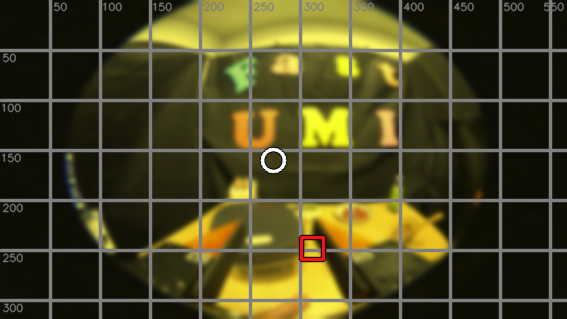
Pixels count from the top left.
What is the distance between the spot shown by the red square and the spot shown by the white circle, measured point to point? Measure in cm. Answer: 62.0
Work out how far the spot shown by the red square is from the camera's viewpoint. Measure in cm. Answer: 37.6
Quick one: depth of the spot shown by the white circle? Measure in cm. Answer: 87.6
